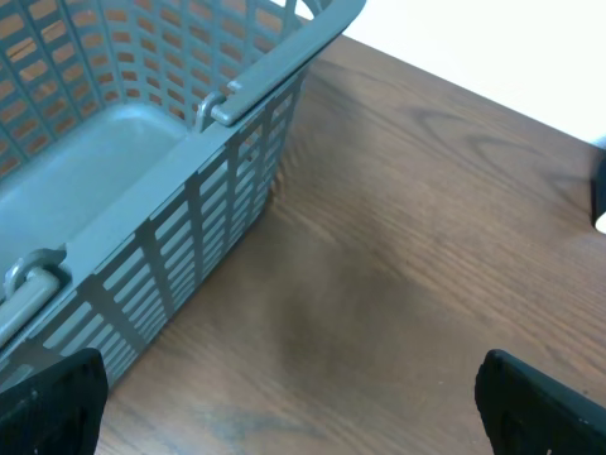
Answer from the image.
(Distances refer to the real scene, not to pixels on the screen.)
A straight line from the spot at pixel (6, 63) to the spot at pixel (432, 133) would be 50 centimeters long.
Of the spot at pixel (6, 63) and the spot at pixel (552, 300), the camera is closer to the spot at pixel (6, 63).
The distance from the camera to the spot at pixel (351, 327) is 43 centimeters.
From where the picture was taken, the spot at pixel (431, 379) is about 41 centimeters away.
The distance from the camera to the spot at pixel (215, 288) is 43 centimeters.
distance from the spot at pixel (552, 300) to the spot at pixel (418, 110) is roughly 30 centimeters
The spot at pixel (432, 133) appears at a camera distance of 58 centimeters.
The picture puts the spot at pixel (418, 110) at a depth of 60 centimeters.
